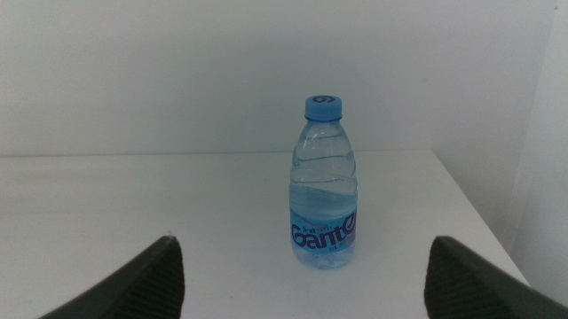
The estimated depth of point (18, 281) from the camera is 15 inches.
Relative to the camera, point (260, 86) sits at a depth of 24 inches.
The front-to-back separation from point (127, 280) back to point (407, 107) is 21 inches.
